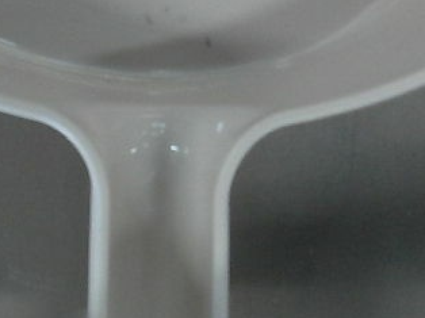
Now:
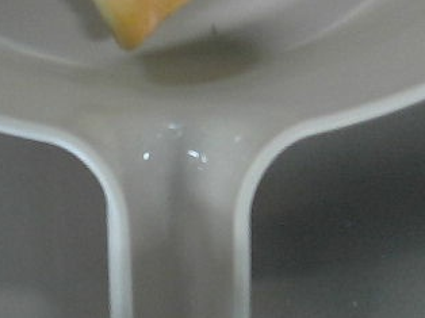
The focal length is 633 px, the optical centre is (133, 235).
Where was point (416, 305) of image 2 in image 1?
out of view
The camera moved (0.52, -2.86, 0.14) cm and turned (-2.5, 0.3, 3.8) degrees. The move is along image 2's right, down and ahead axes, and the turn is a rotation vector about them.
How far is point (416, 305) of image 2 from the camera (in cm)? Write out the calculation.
Match in image 1: out of view, so can't triangulate
Estimated depth ≈ 21.4 cm
